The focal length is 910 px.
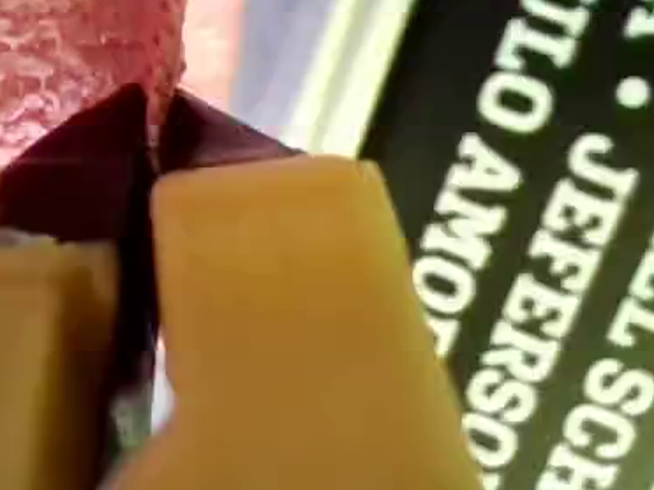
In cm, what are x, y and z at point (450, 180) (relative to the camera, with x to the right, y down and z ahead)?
(5.3, -2.8, 39.5)

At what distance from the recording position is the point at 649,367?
38.8 centimetres

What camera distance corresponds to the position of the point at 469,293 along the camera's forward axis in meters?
0.402

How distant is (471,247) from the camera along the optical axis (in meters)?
0.398

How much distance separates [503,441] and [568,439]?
2.8 centimetres

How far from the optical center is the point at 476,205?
1.292ft

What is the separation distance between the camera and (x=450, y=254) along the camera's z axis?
0.401 m

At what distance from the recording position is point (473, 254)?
398mm

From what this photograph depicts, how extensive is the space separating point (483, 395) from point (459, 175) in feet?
0.323

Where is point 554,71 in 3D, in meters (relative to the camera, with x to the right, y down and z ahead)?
(0.093, -0.071, 0.376)

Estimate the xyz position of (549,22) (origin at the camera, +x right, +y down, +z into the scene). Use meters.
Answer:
(0.090, -0.091, 0.372)

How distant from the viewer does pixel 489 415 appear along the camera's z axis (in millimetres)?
410

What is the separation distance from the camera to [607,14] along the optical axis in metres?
0.366

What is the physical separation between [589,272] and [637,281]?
0.019 m

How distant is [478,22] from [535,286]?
11.4 centimetres

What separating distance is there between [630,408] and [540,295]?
6.1 cm

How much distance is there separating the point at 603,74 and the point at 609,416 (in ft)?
0.474

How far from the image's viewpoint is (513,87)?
0.381m
